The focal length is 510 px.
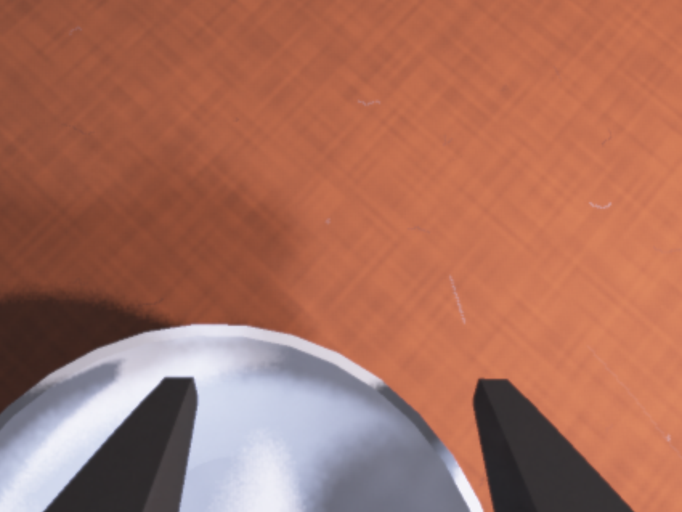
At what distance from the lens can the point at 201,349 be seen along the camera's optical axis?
0.515ft

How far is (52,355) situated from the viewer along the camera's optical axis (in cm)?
19.2

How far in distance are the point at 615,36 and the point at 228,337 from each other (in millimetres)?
206

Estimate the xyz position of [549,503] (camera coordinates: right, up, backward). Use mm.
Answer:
(40, -47, -102)

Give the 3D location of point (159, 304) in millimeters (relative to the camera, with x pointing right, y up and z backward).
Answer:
(-70, -18, -197)

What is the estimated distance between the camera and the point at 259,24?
21.3cm

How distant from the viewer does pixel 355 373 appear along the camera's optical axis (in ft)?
0.473

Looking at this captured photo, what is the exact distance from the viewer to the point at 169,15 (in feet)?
0.692

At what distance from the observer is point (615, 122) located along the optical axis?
0.216m

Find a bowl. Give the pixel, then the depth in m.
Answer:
(260,488), 0.187 m

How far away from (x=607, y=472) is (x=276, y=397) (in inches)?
5.02

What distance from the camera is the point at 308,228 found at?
0.668 ft

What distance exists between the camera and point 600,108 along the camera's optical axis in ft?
0.711
